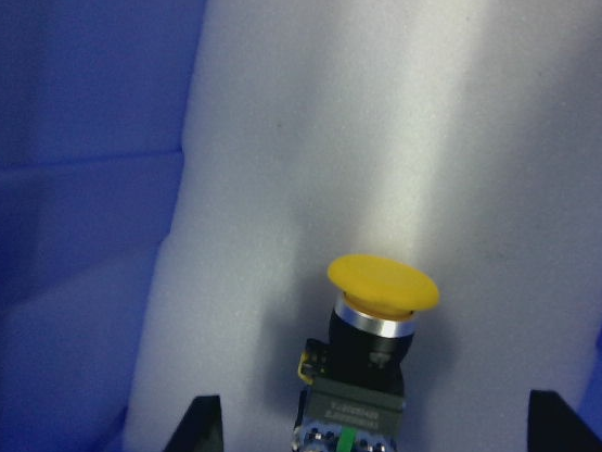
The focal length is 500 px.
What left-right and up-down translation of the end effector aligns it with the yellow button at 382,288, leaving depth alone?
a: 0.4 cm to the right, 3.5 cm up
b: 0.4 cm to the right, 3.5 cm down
a
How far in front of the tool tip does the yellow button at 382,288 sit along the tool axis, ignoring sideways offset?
1.8 cm.
